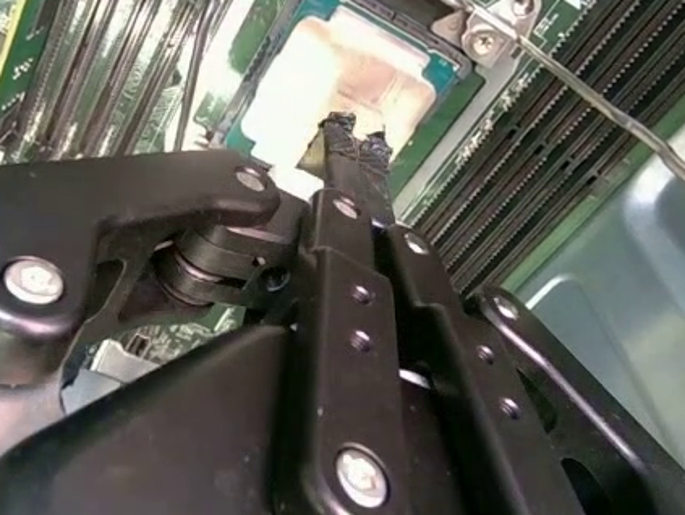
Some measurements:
**Question:** Of pixel (587, 331) and pixel (63, 276), which has the smaller depth?
**Answer:** pixel (63, 276)

**Question:** Pixel (564, 149) is less than 10 in from camera, true? (yes/no)
**Answer:** yes

**Question:** Give me the direct distance from pixel (564, 149) to pixel (587, 331). (in inches)
**Answer:** 2.1

**Question:** Distance from camera to pixel (360, 211) minus distance to pixel (606, 438): what is it? (in inches)
**Answer:** 0.8

**Question:** Say how far pixel (517, 76) is from pixel (63, 276). (in inches)
**Answer:** 5.6

**Question:** Can you tell how far pixel (517, 76) is from the camera? (in inches)
**Answer:** 7.0

**Question:** camera to pixel (107, 164) distance pls
(in inches)
**Answer:** 3.7

